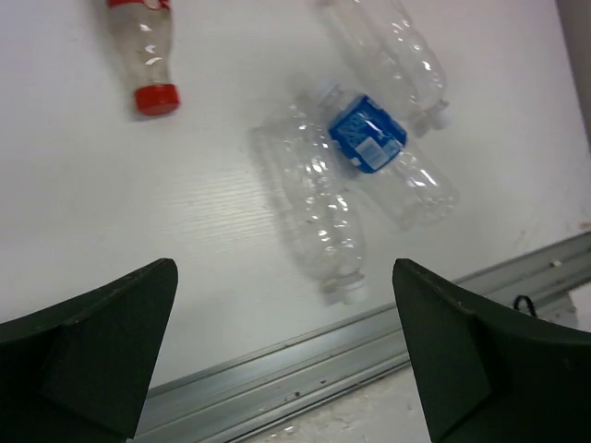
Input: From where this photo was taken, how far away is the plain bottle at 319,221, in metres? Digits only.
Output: 0.407
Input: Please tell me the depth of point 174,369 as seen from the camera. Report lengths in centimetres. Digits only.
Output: 33.7
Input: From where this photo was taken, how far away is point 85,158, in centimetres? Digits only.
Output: 32.4
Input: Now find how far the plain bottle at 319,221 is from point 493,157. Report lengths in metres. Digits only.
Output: 0.304
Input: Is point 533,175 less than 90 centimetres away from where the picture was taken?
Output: Yep.
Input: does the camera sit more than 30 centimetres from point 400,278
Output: Nope.
